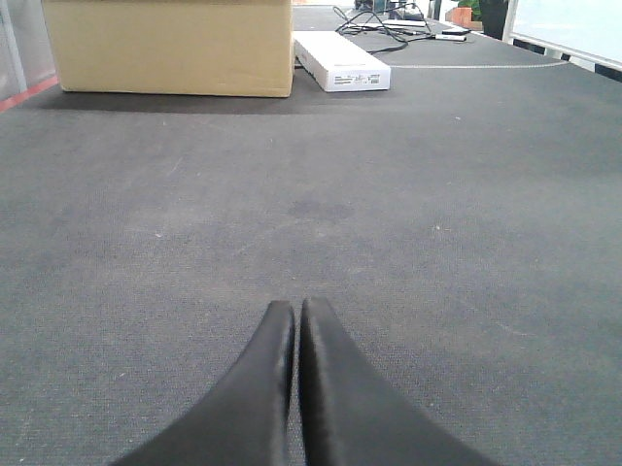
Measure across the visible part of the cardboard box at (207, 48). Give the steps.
True size ≈ 45.0 cm
Edge pixels: (52, 48), (292, 48)
Apparent size = 292 − 52 = 240 px
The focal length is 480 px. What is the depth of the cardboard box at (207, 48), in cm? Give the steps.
Depth = focal length × true size / apparent size = 480 × 45.0 / 240 = 90.0 cm
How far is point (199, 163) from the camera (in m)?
0.643
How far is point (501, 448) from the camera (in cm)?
27.1
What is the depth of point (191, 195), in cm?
55.4
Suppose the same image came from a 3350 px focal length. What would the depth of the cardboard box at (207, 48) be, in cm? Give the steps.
Depth = focal length × true size / apparent size = 3350 × 45.0 / 240 = 628.1 cm
